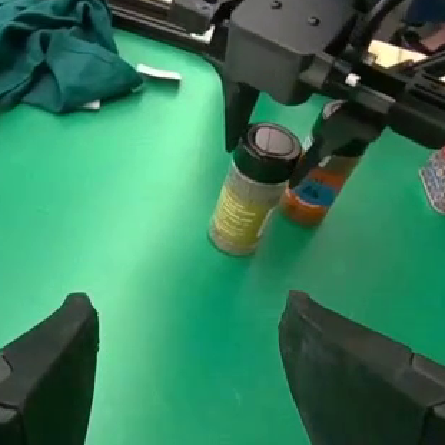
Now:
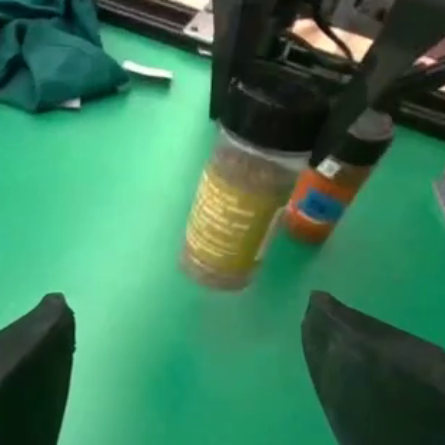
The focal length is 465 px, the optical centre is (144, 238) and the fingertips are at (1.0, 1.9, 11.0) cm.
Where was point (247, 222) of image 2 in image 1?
[251, 218]
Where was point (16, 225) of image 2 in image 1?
[50, 214]
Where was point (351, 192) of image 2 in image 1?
[342, 178]
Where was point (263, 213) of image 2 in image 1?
[262, 212]
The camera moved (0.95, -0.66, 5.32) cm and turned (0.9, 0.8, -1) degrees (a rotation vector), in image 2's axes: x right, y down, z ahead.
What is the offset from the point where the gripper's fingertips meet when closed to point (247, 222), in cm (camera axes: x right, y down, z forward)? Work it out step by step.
Same point in image 1: (251, 218)
Lens distortion: small
Corrected for the turn = (251, 218) rotated by (-0.9, -0.8, 1) degrees = (244, 227)
Parallax in y = 227 − 222 = 5 px, too small to triangulate
Estimated depth ≈ 21.6 cm
Right of the camera = (x − centre x) × depth ÷ focal length = (247 − 144) × 21.6 ÷ 465 = 4.8 cm
Down from the camera = (y − centre y) × depth ÷ focal length = (222 − 238) × 21.6 ÷ 465 = -0.7 cm
Offset = (right, down, depth) − fingertips = (4.8, -0.7, 21.6) − (1.0, 1.9, 11.0) = (3.8, -2.6, 10.6) cm
Would the fingertips close on that exact spot? no
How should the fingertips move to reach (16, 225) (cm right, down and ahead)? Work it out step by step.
Same point in image 1: (50, 214)
Lens distortion: small
Corrected for the turn = (50, 214) rotated by (-0.9, -0.8, 1) degrees = (44, 220)
Parallax in x = 44 − 16 = 28 px
Pixels from centre = 44 − 144 = -100 px
Depth = (focal length × move right − pixels from centre × move ahead) ÷ parallax = (465 × 0.95 − (-100) × 5.32) ÷ 28 = (441.75 − (-532)) ÷ 28 = 973.75 ÷ 28 = 34.8 cm
Right of the camera = (x − centre x) × depth ÷ focal length = (16 − 144) × 34.8 ÷ 465 = -9.6 cm
Down from the camera = (y − centre y) × depth ÷ focal length = (225 − 238) × 34.8 ÷ 465 = -1.0 cm
Offset = (right, down, depth) − fingertips = (-9.6, -1.0, 34.8) − (1.0, 1.9, 11.0) = (-10.6, -2.9, 23.8) cm
Would the fingertips close on that exact spot? no
